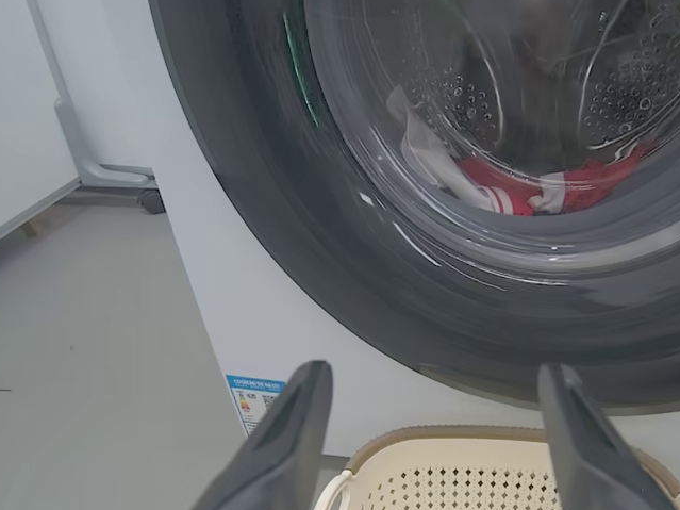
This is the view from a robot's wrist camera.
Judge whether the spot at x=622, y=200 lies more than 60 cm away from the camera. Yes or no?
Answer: no
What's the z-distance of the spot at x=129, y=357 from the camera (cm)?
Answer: ~84.7 cm
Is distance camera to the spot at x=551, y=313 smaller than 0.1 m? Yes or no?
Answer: no
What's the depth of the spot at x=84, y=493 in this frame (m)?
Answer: ~0.622 m
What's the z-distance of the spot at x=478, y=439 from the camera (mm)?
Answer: ~443 mm
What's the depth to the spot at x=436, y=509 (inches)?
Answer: ~19.0 in
